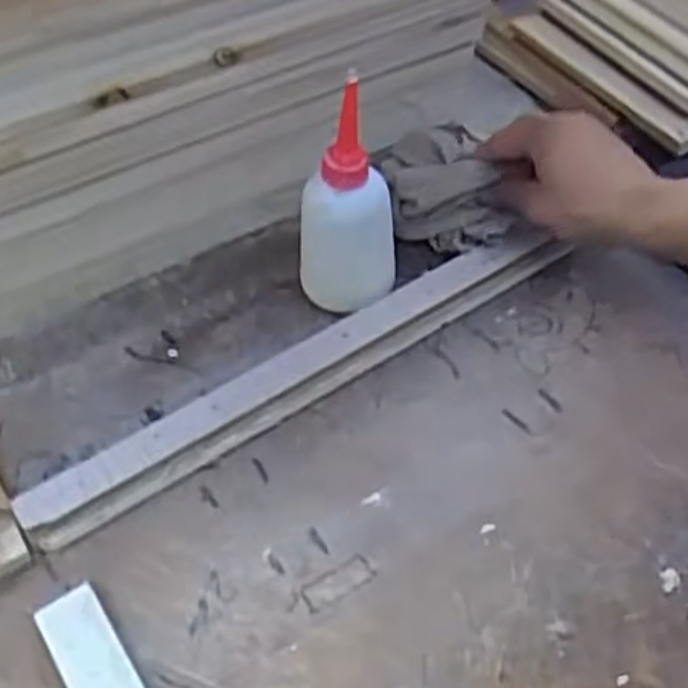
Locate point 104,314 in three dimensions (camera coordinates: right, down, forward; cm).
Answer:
(-16.1, -2.0, 64.5)

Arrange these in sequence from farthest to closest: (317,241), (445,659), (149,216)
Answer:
(149,216) → (317,241) → (445,659)

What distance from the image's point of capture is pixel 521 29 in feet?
2.65

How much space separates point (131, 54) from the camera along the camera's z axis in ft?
1.91

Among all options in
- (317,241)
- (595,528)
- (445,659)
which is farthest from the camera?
(317,241)

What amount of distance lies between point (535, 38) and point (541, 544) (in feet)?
1.56

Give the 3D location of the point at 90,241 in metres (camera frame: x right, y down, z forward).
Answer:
(-0.176, -0.071, 0.669)

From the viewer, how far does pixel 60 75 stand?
554 mm

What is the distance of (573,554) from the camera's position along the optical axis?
530 millimetres

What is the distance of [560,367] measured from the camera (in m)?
0.62

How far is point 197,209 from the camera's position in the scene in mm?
704

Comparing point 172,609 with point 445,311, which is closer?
point 172,609

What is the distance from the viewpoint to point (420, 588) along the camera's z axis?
1.694 ft

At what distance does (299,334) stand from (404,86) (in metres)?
0.22

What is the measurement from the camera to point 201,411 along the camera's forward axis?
1.881 ft

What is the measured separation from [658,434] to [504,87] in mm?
366

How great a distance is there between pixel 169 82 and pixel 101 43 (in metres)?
0.05

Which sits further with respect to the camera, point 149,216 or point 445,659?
point 149,216

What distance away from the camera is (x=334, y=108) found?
702mm

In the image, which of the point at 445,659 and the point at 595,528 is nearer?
the point at 445,659

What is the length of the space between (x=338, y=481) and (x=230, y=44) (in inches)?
10.91

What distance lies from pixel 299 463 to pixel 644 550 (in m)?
0.20

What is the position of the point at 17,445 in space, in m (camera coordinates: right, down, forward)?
(-0.197, 0.061, 0.581)
